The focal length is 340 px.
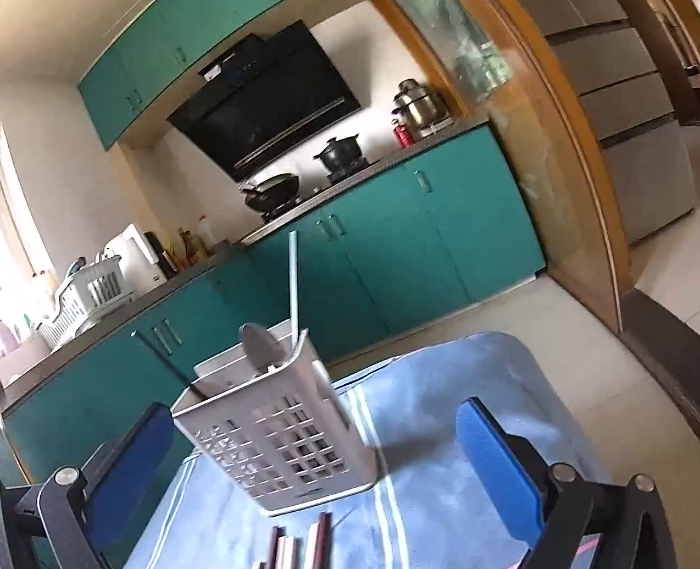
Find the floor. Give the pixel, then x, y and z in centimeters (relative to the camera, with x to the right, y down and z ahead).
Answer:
[601, 353], at (79.7, 19.5, 83.0)

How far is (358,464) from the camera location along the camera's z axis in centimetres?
27.9

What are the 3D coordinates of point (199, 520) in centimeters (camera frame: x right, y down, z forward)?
(-18.5, 29.7, 32.0)

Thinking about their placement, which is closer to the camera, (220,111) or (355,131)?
(220,111)

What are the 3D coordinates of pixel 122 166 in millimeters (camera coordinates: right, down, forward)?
(-1296, -717, 1567)

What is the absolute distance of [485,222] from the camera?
1383 millimetres

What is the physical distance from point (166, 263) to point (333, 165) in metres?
0.91

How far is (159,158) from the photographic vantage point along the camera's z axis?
194.4 centimetres

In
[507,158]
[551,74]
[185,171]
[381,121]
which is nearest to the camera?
[551,74]

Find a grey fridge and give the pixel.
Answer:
(634, 131)

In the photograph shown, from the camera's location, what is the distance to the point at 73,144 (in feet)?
4.25

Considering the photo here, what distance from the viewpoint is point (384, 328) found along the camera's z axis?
5.270ft

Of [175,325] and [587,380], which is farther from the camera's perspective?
[175,325]

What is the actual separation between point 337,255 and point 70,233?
1.28 m

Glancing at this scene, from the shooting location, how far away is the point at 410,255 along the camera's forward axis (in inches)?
58.12

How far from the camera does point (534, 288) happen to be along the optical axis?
1.38 m

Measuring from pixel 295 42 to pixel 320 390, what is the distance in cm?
167.1

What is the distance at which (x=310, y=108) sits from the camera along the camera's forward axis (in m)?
1.68

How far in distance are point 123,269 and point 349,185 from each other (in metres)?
0.94
